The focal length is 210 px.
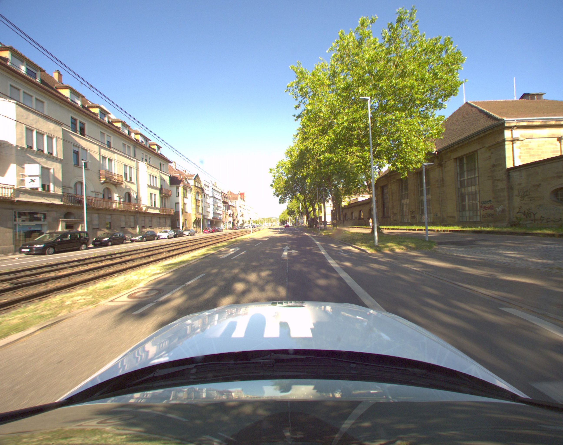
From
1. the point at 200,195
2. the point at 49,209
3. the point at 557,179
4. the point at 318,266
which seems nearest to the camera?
the point at 318,266

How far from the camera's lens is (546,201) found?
1391cm

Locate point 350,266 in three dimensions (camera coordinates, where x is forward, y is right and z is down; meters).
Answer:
(7.87, 2.45, 1.66)

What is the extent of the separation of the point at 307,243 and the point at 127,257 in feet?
39.2

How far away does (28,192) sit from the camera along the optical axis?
18.8 meters

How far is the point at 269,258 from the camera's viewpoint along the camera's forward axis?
33.0ft

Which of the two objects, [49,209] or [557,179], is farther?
[49,209]

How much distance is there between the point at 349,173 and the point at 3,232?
28.7 meters

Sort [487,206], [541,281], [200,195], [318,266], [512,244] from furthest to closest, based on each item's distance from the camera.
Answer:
1. [200,195]
2. [487,206]
3. [512,244]
4. [318,266]
5. [541,281]

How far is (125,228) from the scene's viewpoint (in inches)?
1238

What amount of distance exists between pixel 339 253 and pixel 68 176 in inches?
1179

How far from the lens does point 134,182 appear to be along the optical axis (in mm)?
33785

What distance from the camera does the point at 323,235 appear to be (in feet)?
92.1

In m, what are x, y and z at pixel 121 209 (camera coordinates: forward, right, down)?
(30.62, -23.86, -1.70)

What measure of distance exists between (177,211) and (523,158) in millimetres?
56069

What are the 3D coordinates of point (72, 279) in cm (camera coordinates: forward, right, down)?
(724, -731, 198)

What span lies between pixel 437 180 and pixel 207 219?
2376 inches

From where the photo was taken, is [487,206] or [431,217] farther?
[431,217]

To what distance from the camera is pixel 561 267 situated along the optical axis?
19.4ft

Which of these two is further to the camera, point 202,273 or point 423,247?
point 423,247

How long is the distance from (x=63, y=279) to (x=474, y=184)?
28.0 meters

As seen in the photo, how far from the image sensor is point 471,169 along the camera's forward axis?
19.4m

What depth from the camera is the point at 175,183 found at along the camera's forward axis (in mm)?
50539
